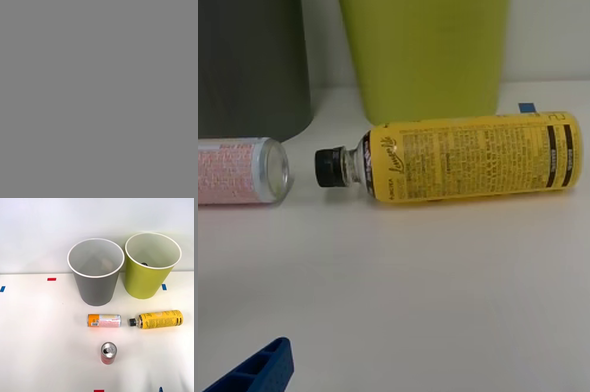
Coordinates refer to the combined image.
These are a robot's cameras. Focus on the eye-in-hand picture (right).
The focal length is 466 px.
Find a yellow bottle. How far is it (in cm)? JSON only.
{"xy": [467, 157], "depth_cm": 34.6}
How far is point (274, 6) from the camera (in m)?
0.42
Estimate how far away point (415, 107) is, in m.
0.48
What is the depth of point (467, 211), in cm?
37.1
